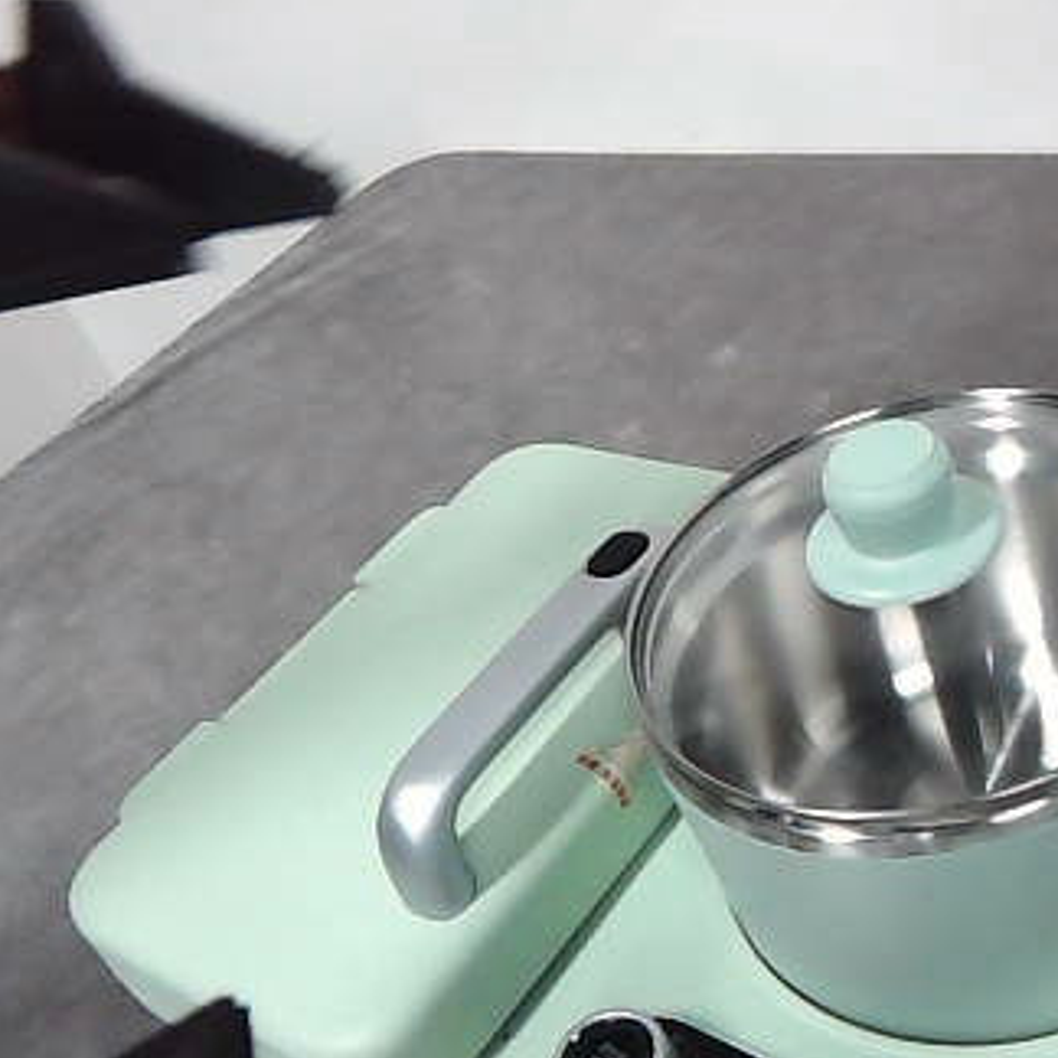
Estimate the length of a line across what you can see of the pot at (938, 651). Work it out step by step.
Real size ≈ 17.3 cm
Edge pixels: (912, 1039), (1022, 392)
Size in the image = √((1022 − 912)² + (1039 − 392)²) = 656 px
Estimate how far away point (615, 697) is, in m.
0.445
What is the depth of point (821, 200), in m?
0.844
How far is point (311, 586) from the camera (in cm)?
71.7
